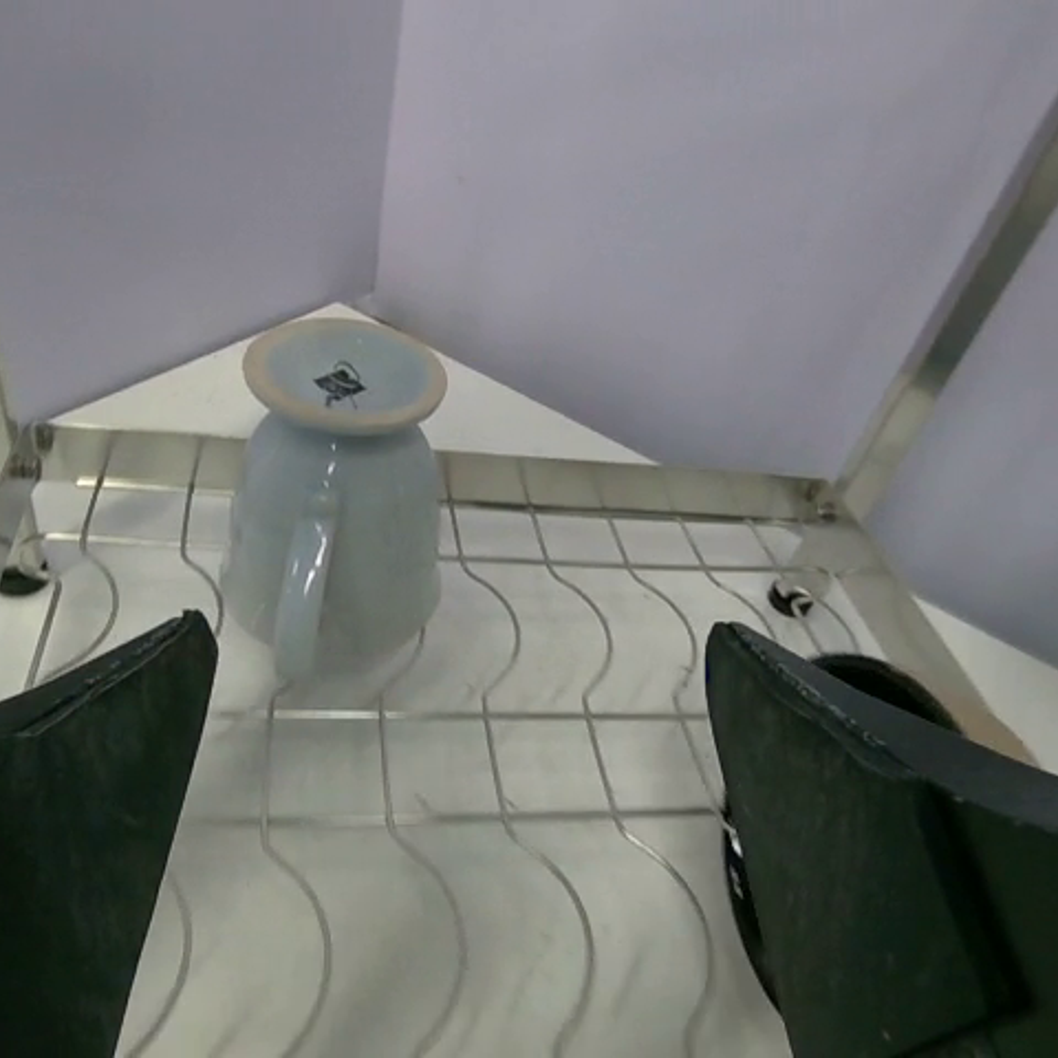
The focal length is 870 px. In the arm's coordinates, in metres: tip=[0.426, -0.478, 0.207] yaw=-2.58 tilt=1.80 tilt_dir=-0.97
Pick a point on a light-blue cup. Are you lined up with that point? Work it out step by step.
Light-blue cup: at (333, 497)
Where the gripper would land, going straight down: (373, 1014)
Gap right in the image ≈ -0.036 m
Gap up in the image ≈ 0.123 m
Image right, in the arm's axes = (cos(yaw), sin(yaw)) = (cos(-2.58), sin(-2.58)) = (-0.846, -0.533)
Image up, in the arm's axes = (-sin(yaw), cos(yaw)) = (0.533, -0.846)
Move = gap right × image right + gap up × image up = -0.036 × (-0.846, -0.533) + 0.123 × (0.533, -0.846) = (0.096, -0.085) m
Goal = tip + move = (0.426, -0.478) + (0.096, -0.085) = (0.522, -0.563) m
Distance to move = √(0.096² + (-0.085)²) = 0.128 m
Lined up (within 0.02 m)? 0.128 ≥ 0.02, so no
